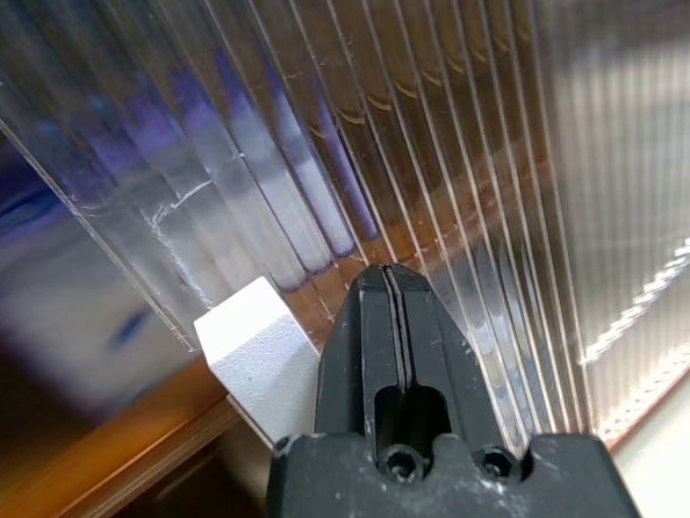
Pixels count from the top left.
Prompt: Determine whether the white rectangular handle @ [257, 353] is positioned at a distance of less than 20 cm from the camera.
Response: yes

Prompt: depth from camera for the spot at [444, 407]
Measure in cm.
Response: 6.8

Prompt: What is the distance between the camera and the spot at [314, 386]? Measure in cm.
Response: 9.5

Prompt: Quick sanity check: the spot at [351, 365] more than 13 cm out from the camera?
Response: no

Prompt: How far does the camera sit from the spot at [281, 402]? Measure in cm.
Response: 9.5

